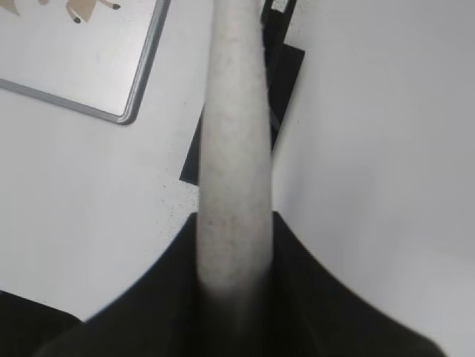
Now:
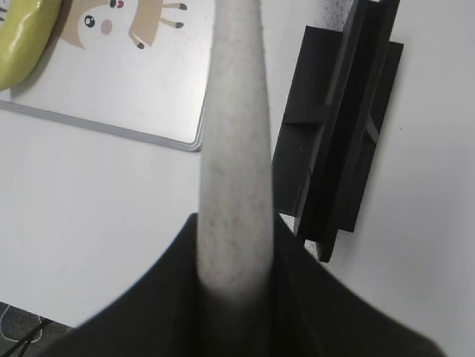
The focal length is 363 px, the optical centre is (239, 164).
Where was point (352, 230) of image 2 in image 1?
hidden
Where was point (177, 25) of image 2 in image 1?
[114, 6]
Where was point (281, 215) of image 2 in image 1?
[197, 186]
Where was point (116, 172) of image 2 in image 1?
[41, 137]
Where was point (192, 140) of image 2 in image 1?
[121, 113]
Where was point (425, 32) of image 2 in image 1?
[322, 44]
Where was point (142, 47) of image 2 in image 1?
[78, 21]
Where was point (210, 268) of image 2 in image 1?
moved
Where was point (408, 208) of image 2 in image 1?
[299, 185]
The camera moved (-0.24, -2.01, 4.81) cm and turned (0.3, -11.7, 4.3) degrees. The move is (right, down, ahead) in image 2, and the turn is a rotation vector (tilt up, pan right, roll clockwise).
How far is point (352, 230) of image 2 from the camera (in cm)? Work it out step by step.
In image 1: hidden, so can't triangulate
Depth ~ 30.0 cm
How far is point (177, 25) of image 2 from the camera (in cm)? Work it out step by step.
In image 1: (114, 6)
Lens distortion: small
With the camera's turn undone = (114, 6) rotated by (-0.3, 11.7, -4.3) degrees = (182, 23)
Shift in x = 182 - 177 = 5 px, too small to triangulate
Depth ~ 31.6 cm
